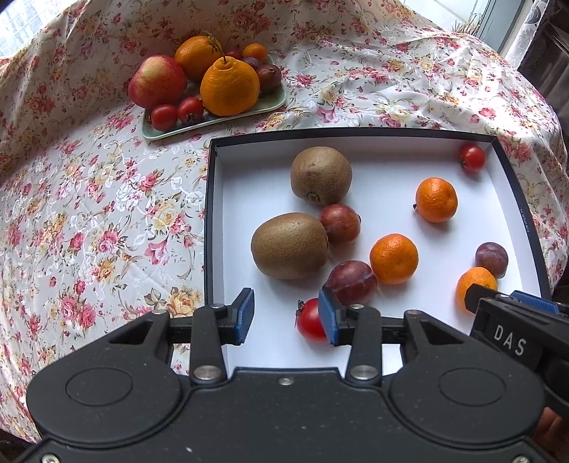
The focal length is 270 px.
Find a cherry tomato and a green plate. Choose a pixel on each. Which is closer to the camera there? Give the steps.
Cherry tomato: at (309, 324), depth ≈ 18.4 cm
Green plate: at (274, 103), depth ≈ 29.3 cm
Compare the depths: 18.4 < 29.3
Closer to the camera: cherry tomato
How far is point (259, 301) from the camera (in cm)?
21.3
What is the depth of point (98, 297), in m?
0.213
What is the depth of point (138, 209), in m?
0.248
